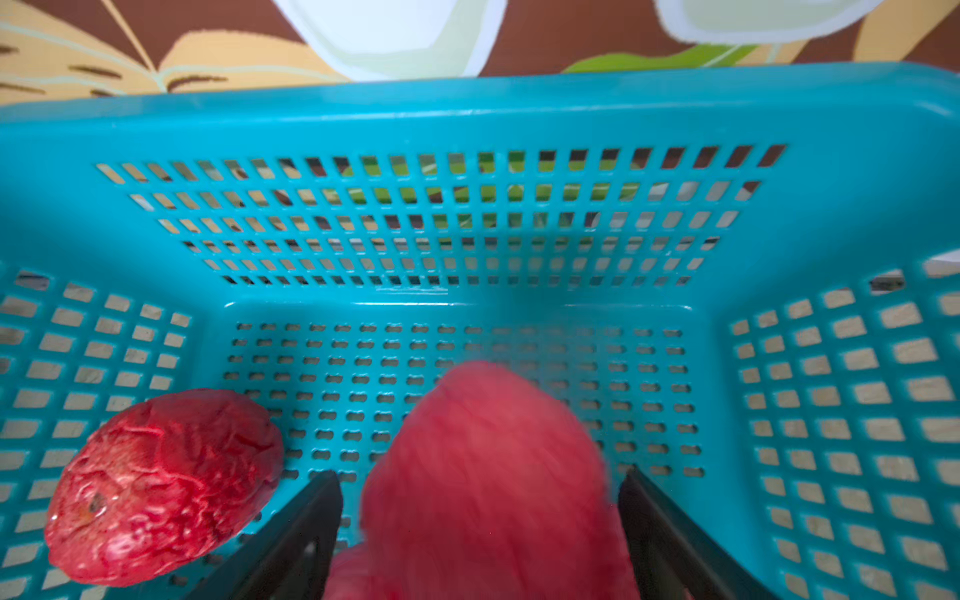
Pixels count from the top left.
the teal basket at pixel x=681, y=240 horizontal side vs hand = right
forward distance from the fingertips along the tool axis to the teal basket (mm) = 84
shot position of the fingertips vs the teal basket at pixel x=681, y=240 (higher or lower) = lower
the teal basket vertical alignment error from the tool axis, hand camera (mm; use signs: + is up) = +42
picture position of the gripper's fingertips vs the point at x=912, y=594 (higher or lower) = higher
